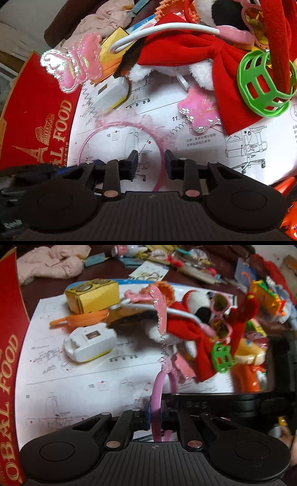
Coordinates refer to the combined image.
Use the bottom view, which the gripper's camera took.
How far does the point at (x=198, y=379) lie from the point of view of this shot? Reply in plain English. The point at (x=198, y=379) is at a depth of 280 millimeters.
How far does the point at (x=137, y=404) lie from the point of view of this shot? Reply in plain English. The point at (x=137, y=404) is at a depth of 229 millimeters.
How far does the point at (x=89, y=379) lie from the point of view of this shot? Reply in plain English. The point at (x=89, y=379) is at a depth of 226 millimeters.
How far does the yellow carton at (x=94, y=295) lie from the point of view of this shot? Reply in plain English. The yellow carton at (x=94, y=295) is at a depth of 231 millimeters.
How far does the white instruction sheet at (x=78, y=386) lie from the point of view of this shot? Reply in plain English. The white instruction sheet at (x=78, y=386) is at a depth of 215 millimeters.
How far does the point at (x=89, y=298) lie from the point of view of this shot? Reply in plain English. The point at (x=89, y=298) is at a depth of 226 millimeters.
